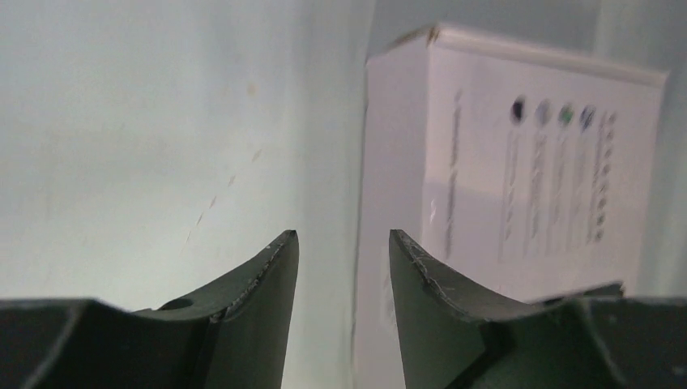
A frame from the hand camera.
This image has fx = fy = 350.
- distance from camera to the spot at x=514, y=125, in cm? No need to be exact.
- 19cm
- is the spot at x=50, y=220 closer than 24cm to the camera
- yes
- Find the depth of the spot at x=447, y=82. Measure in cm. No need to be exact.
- 17cm
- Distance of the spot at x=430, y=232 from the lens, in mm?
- 178mm
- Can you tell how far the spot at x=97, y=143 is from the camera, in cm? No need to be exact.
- 17cm
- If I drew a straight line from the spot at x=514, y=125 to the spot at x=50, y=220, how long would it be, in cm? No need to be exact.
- 24cm
